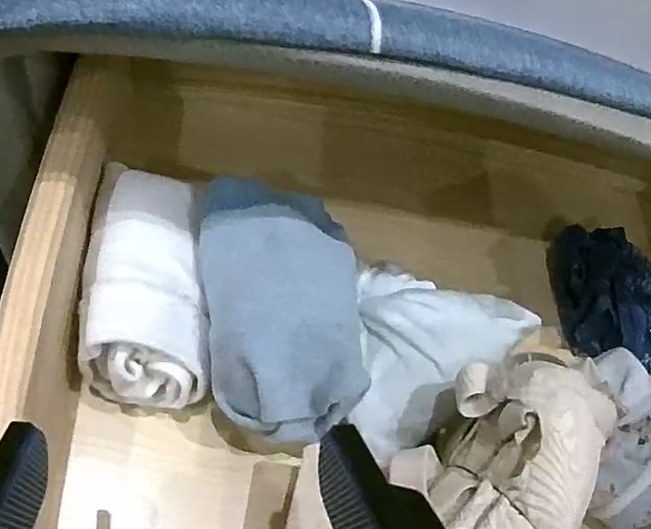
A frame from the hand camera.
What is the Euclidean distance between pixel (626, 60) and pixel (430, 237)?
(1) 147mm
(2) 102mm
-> (1)
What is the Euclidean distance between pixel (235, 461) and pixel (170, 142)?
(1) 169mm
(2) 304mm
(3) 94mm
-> (1)
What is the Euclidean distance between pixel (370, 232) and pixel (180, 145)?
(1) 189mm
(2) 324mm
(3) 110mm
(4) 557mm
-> (3)
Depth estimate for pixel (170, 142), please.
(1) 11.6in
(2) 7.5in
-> (1)
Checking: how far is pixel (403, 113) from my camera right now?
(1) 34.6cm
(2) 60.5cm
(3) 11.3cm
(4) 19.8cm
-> (1)
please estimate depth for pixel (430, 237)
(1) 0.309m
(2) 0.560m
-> (1)
